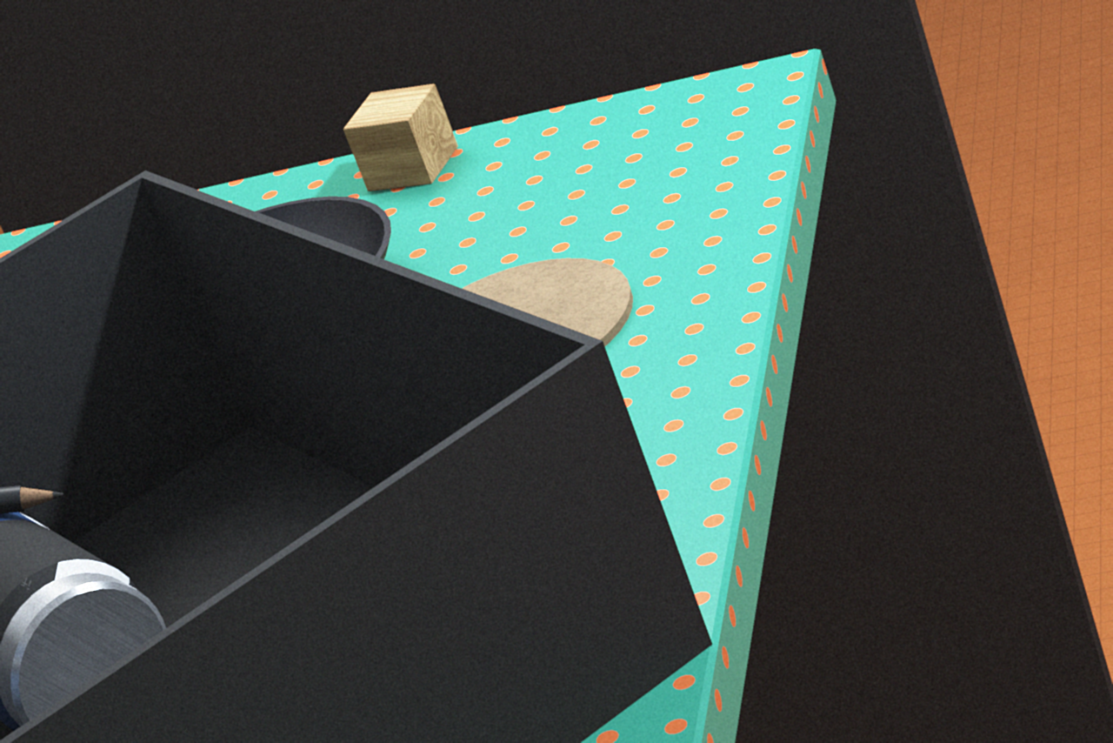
Any idea how far the surface at <1014, 291> is from the jar at <60, 618>?
A) 2.1 metres
B) 8.3 metres
C) 4.1 metres
A
How far is the surface at <163, 306> from me, looking through this camera?
A) 0.7 metres
B) 1.2 metres
C) 2.2 metres
D) 0.4 metres
B
Distance from camera to the cube at <401, 137>: does it exceed 3 metres?
A) Yes
B) No
B
What's the range from the camera to the jar at <60, 618>?
A) 2.1 metres
B) 1.1 metres
C) 0.8 metres
D) 1.5 metres
B
